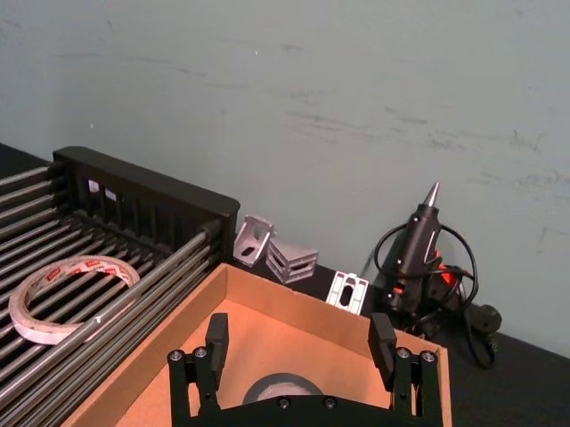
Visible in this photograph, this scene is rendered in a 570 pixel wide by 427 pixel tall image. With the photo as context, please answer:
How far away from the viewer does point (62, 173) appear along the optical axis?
36.9 cm

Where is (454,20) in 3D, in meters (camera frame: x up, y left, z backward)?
(0.160, -0.134, -0.279)

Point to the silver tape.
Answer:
(283,389)

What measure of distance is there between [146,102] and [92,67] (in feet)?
0.304

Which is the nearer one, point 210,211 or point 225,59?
point 210,211

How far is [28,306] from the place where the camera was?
28.6 cm

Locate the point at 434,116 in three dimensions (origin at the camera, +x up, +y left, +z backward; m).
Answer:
(0.092, -0.131, -0.310)

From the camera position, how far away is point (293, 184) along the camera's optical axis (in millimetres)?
393

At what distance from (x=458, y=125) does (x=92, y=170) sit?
350 millimetres

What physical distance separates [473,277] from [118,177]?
0.342 metres

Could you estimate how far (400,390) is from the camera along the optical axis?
5.66 inches

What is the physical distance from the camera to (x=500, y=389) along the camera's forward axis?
0.961 ft

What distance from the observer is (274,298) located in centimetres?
31.6

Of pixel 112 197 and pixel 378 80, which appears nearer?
pixel 378 80

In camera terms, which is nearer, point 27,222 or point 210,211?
point 210,211

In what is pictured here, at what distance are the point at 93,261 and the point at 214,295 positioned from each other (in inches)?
4.61

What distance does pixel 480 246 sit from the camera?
1.108 feet

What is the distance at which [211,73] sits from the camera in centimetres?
38.2
